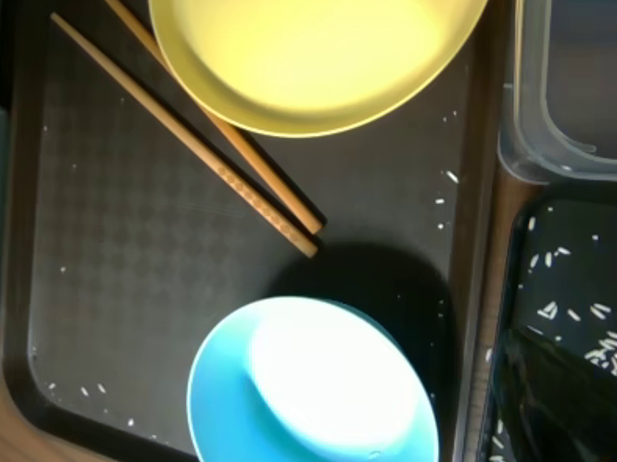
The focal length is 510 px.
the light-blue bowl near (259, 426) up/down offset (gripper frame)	16.8cm down.
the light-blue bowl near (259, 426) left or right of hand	Right.
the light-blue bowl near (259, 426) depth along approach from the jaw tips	12.7cm.
